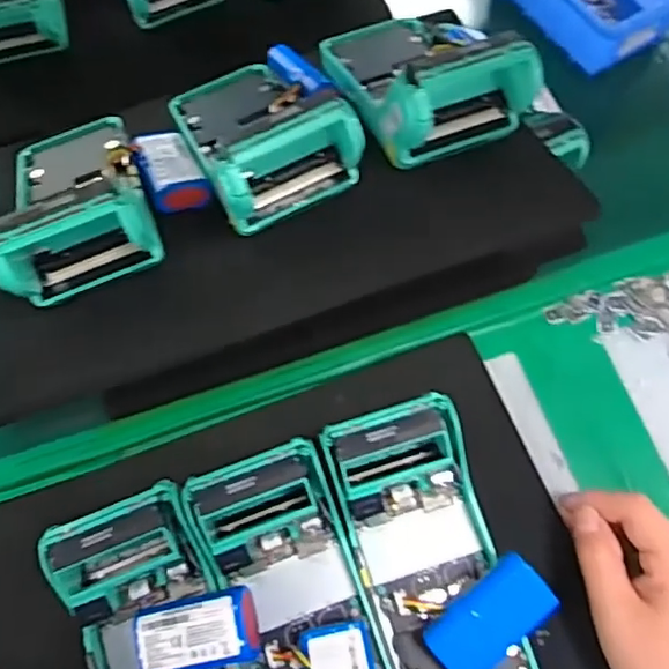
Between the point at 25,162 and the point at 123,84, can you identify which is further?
the point at 123,84

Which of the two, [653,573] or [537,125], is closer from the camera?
[653,573]

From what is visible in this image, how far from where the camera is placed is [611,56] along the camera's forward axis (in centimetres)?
51.5

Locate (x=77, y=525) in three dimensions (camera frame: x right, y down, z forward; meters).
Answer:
(-0.135, 0.100, 0.349)

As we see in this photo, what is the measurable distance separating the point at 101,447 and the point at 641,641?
333mm

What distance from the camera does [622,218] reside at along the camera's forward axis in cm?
48.6

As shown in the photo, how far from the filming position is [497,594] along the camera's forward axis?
35.2cm

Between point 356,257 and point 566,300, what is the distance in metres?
0.187

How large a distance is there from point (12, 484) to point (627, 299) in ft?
1.420

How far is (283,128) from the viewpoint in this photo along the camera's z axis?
327mm

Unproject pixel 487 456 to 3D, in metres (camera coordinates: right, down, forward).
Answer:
(0.098, 0.078, 0.429)

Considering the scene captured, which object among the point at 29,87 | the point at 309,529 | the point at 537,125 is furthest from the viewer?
the point at 29,87

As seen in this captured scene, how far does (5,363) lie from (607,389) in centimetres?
37.1

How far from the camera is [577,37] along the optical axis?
20.34 inches

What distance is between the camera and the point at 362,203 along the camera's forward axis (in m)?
0.372

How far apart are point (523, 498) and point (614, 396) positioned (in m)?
0.096

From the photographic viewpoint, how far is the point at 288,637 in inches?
14.85

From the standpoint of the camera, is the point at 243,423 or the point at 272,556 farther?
the point at 243,423

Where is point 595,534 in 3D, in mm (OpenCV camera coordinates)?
(143, 109, 366)

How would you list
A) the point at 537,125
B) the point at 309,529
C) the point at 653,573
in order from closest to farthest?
the point at 653,573
the point at 309,529
the point at 537,125

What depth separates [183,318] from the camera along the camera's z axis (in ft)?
1.207

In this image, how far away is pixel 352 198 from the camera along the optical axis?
0.375 m

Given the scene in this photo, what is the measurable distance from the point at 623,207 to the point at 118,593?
1.406 feet
